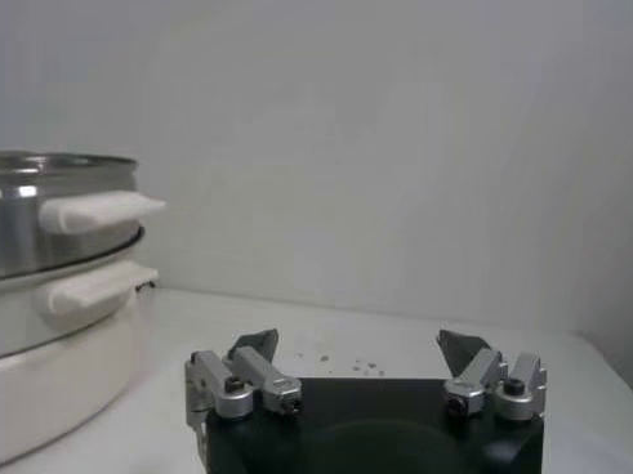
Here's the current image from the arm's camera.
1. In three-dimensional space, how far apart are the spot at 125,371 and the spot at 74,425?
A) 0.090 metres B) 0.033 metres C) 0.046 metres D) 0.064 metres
D
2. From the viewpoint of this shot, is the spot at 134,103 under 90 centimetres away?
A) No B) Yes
B
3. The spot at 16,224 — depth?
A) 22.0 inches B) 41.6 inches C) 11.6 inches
C
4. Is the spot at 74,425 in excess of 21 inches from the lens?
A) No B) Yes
A
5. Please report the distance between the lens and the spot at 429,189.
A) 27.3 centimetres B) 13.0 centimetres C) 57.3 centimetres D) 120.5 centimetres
C
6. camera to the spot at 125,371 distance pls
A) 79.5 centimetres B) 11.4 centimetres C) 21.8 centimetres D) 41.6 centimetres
D
